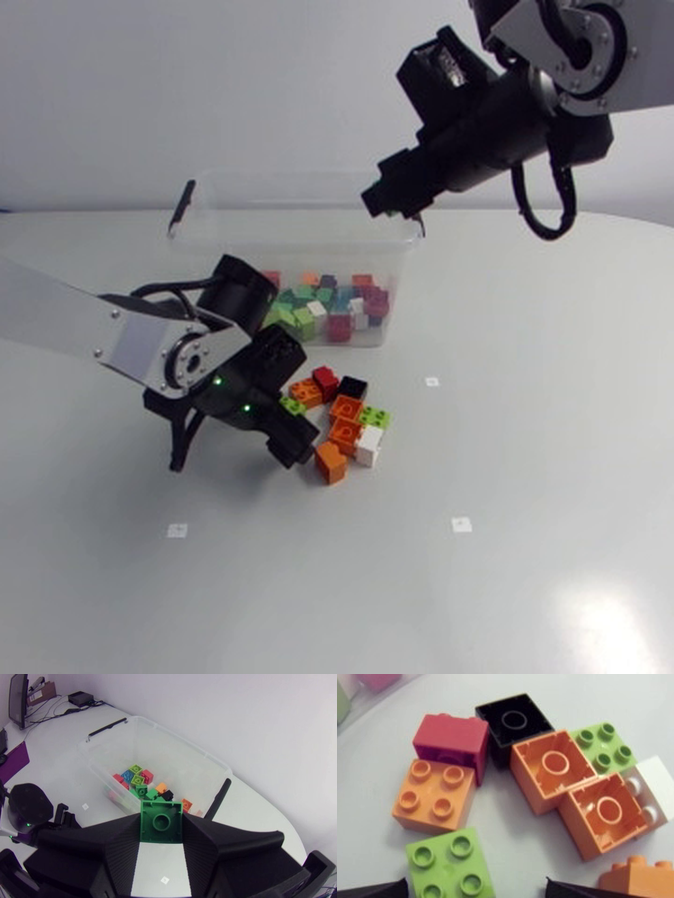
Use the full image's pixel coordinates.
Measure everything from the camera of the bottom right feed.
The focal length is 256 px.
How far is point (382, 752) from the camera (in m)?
0.148
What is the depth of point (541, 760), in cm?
12.4
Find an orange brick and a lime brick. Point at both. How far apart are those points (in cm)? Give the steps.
Orange brick: at (644, 880), depth ≈ 8.4 cm
Lime brick: at (451, 871), depth ≈ 10.2 cm
Gap across the image ≈ 7.7 cm
Depth gap = 10.2 − 8.4 = 1.8 cm
Total distance = √(gap across the image² + depth gap²) = √(7.7² + 1.8²) = 7.9 cm
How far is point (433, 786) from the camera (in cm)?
11.5
